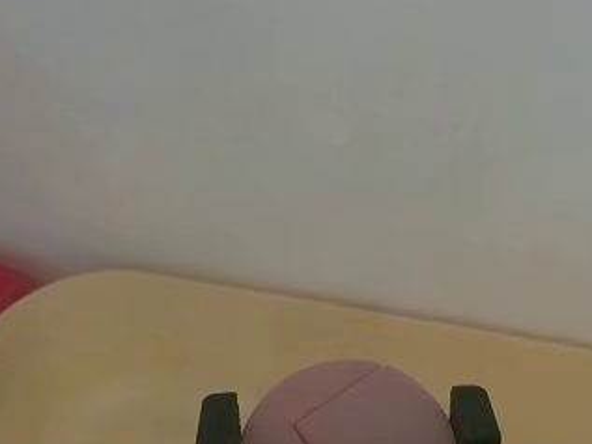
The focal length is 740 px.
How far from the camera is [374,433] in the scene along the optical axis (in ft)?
0.533

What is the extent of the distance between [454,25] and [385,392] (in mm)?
105

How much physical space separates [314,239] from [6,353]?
142 mm

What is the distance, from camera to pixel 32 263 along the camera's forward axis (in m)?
0.369

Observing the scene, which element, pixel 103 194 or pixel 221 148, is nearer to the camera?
pixel 221 148

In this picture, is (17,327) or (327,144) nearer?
(327,144)

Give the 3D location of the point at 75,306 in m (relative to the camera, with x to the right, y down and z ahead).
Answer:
(-0.098, 0.038, 0.327)

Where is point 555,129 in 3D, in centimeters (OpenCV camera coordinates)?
(7.7, -2.7, 21.8)

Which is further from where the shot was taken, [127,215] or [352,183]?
[127,215]

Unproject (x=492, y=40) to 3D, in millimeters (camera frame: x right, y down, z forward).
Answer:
(55, -50, 207)

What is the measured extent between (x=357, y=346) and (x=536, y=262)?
0.084 meters

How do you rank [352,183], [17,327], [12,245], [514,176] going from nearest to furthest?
[514,176] < [352,183] < [17,327] < [12,245]

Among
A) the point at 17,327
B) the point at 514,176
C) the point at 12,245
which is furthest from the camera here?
the point at 12,245

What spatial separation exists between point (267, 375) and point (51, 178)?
0.426ft

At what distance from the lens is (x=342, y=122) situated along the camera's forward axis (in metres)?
0.245

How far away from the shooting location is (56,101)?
0.944 feet

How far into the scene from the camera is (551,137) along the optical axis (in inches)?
8.65

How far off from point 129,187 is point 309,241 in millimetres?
79

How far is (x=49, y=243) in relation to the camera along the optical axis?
35.4cm

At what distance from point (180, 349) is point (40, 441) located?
78mm

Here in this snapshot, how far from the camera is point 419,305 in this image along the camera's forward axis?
0.287 metres

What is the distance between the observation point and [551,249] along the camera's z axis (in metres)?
0.248

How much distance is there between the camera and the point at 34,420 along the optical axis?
0.336 m
